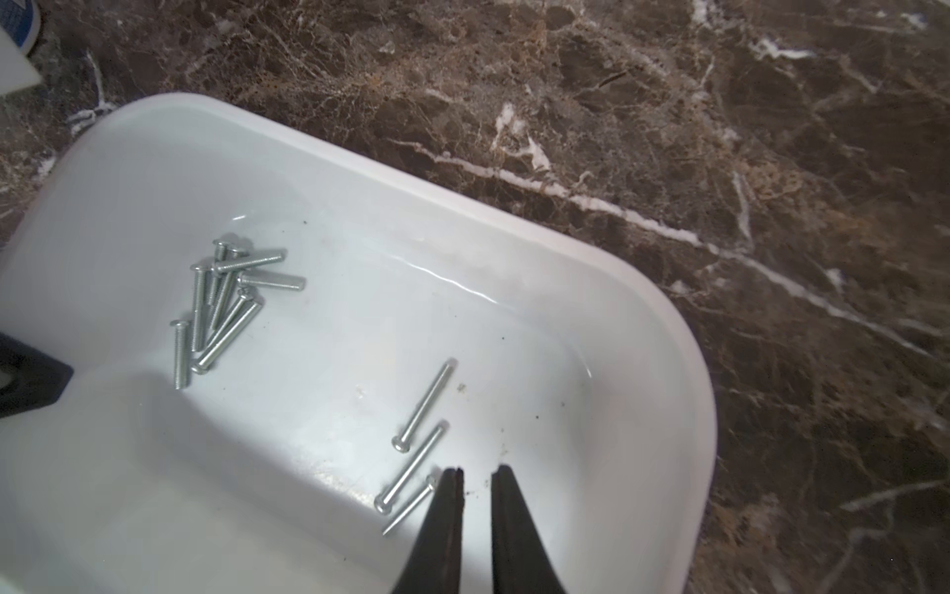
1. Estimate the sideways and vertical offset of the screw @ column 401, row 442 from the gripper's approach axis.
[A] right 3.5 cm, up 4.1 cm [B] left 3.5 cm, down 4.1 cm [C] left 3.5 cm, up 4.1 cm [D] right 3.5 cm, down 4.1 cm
[B]
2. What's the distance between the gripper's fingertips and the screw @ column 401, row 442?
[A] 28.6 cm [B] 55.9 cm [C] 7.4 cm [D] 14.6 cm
[C]
